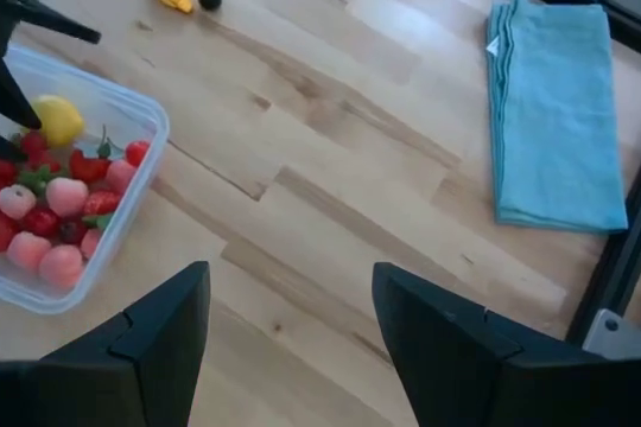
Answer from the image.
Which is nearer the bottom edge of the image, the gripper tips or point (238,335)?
point (238,335)
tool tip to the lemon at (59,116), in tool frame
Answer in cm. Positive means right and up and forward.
(-17.9, 1.8, 22.6)
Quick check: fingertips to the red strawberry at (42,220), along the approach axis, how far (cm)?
18.7
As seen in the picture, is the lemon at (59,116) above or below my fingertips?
above
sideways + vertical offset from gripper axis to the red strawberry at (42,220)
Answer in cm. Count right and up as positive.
(-18.8, -5.7)
